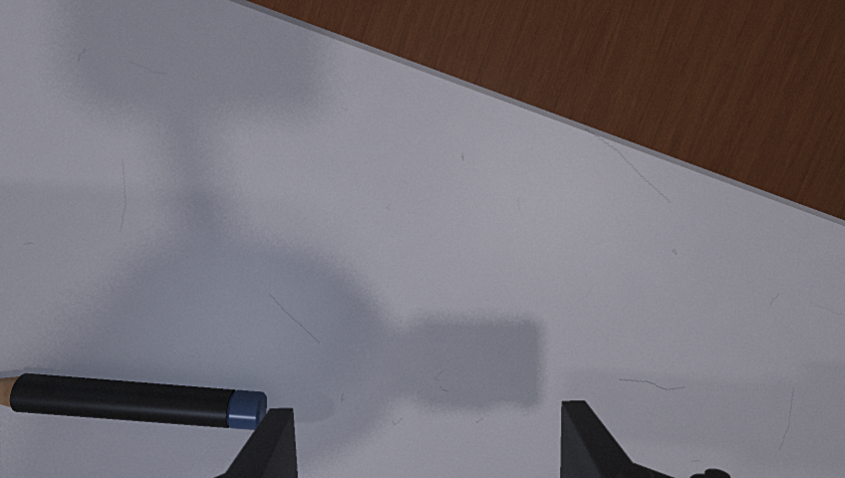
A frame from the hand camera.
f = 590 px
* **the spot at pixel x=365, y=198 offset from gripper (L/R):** 20 mm left.
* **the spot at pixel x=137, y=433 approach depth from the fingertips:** 42 mm.
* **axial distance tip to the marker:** 31 mm.
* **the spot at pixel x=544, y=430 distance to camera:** 201 mm.
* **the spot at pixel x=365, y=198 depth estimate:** 187 mm.
